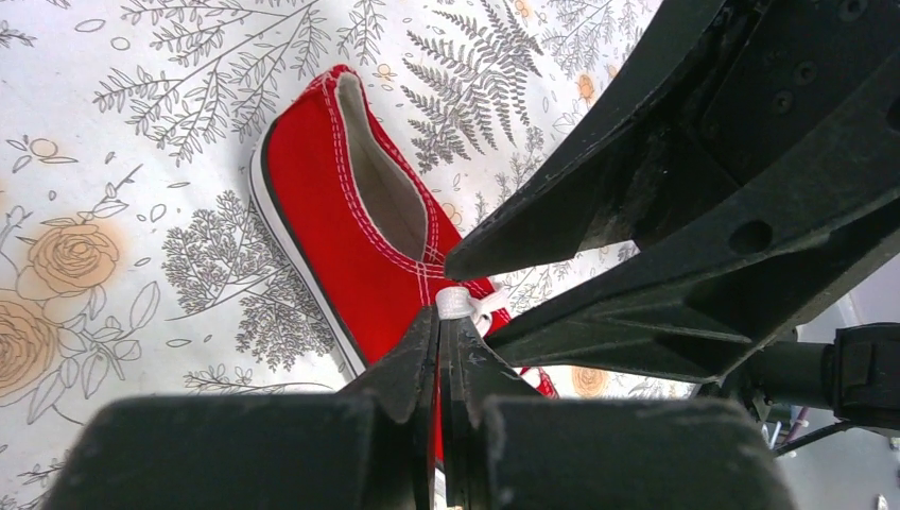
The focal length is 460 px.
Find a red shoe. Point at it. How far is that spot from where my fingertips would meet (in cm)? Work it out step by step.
Where the fingertips would meet: pixel (445, 317), depth: about 14.9 cm
Red shoe: pixel (364, 231), depth: about 18.4 cm
Forward = object depth - fingertip depth = 18.4 - 14.9 = 3.5 cm
Right of the fingertips: about -3.3 cm
Down from the fingertips: about -3.0 cm
Straight-line distance = sqrt(forward^2 + right^2 + down^2) = sqrt(3.5^2 + (-3.3)^2 + (-3.0)^2) = 5.7 cm
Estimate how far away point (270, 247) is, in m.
0.221
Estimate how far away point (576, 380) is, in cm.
33.0
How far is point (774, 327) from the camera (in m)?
0.121
